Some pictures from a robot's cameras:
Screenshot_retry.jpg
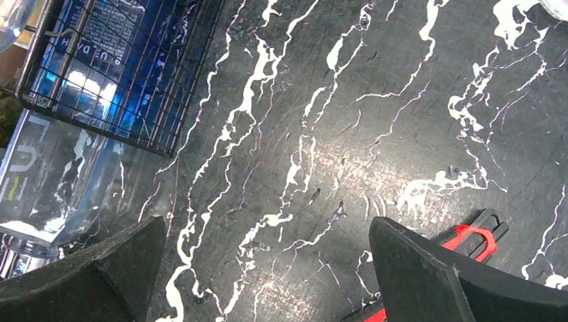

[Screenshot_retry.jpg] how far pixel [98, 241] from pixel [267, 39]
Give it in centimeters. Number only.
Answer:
22.7
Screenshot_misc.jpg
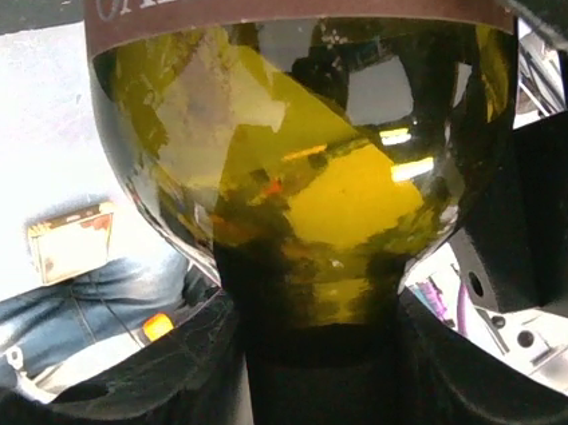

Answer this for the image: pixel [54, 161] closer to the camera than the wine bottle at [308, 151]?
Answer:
No
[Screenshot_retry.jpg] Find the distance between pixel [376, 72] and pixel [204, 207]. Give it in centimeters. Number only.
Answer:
17.4
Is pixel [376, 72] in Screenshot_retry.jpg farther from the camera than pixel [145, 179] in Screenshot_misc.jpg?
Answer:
Yes
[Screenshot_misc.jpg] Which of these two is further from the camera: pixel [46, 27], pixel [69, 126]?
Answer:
pixel [69, 126]
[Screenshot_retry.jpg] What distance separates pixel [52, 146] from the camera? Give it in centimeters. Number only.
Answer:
25.2
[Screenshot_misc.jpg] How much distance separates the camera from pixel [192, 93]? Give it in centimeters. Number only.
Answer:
7.8
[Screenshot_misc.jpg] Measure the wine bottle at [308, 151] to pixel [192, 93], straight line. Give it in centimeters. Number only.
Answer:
1.7
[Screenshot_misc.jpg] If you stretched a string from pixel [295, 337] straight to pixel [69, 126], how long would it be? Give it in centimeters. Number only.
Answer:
35.7
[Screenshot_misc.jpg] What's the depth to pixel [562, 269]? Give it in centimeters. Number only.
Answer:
13.9
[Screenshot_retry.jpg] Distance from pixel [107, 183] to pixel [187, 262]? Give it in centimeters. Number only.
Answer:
9.1
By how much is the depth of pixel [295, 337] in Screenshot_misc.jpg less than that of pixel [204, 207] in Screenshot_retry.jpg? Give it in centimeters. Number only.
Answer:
20.6
